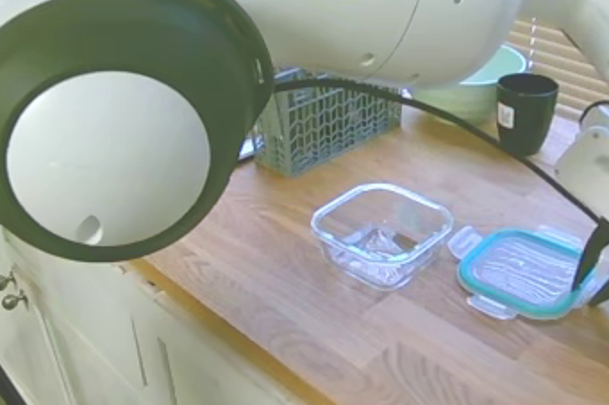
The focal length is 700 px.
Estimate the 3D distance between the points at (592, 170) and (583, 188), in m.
0.021
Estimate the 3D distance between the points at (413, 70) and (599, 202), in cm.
35.1
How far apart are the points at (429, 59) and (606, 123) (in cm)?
32.0
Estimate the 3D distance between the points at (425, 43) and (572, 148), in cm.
34.3
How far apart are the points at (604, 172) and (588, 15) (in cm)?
16.6
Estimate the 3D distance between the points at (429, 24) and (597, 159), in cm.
35.2
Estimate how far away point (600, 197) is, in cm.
63.6
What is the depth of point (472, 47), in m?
0.349
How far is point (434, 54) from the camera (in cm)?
34.3
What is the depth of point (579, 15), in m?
0.524
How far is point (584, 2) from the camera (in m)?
0.517
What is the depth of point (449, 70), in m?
0.357
